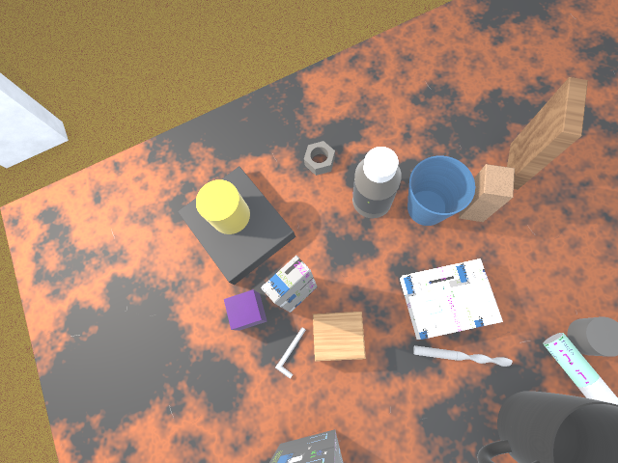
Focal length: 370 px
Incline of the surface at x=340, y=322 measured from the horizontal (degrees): 0°
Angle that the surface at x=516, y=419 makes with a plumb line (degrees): 4°
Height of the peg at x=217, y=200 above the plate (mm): 47 mm
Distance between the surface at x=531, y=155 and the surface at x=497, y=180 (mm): 52 mm
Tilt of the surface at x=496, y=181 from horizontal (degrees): 0°
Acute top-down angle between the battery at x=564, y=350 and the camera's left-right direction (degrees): 58°
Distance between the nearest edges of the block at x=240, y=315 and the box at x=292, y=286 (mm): 19 mm
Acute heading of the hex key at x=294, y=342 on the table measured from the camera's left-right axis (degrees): 56°
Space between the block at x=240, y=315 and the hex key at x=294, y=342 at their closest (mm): 34 mm
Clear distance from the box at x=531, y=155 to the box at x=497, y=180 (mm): 25 mm
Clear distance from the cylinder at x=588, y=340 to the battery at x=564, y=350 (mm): 4 mm
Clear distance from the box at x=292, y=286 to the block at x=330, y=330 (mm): 19 mm
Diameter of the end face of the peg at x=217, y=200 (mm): 43 mm
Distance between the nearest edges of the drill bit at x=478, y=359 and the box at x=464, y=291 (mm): 6 mm
